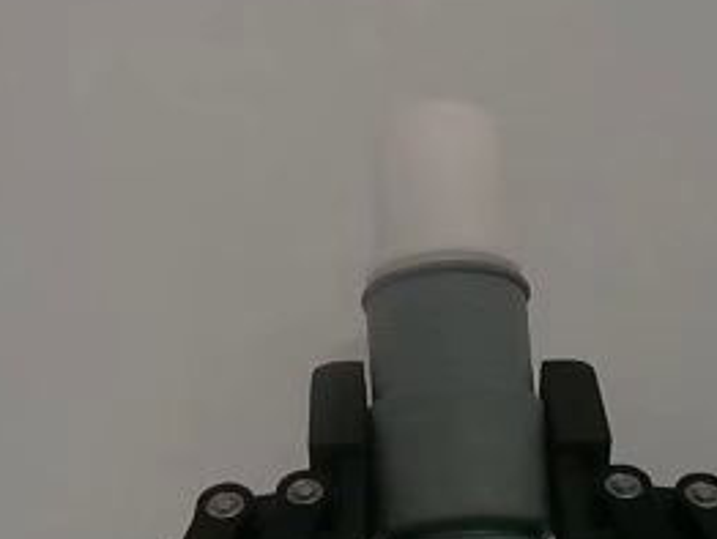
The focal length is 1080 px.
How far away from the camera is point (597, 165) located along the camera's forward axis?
214 mm

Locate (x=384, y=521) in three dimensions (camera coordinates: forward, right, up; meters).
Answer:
(0.136, 0.003, -0.032)

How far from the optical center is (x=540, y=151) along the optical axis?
0.716 feet

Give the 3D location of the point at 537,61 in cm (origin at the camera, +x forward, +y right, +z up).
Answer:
(22.7, 3.8, 4.4)

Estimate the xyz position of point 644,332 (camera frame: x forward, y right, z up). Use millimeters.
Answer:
(200, 54, -12)

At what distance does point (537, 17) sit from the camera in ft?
0.757

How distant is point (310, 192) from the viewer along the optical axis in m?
0.228

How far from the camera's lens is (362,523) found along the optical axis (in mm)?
134

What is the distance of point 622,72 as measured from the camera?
0.726 ft

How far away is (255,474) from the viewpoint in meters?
0.209

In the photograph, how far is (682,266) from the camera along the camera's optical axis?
20.3 cm

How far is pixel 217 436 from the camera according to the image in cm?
21.4
